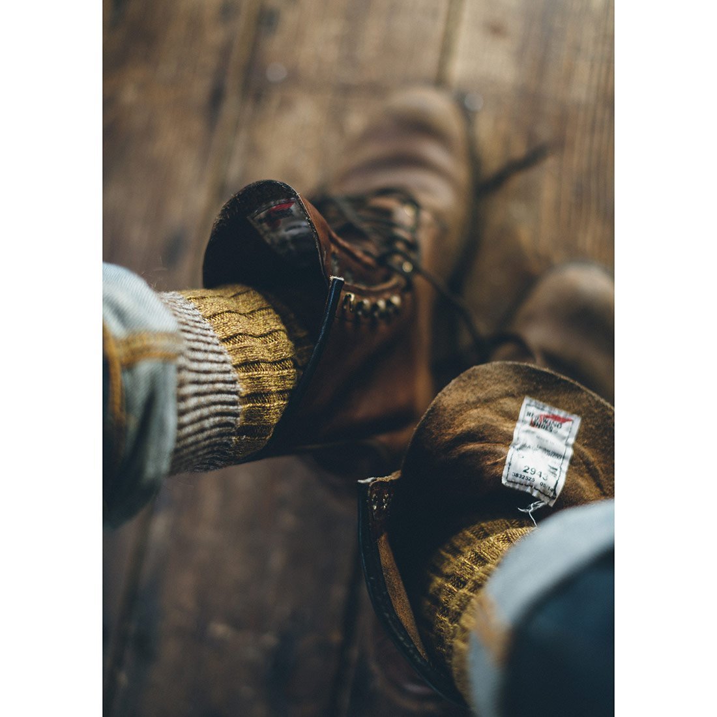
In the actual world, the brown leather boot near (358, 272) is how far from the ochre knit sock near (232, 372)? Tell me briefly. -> Somewhere around 0.150m.
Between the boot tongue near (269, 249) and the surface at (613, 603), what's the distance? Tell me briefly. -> Around 0.296m, point to point.
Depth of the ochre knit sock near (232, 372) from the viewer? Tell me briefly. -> Close to 0.439m.
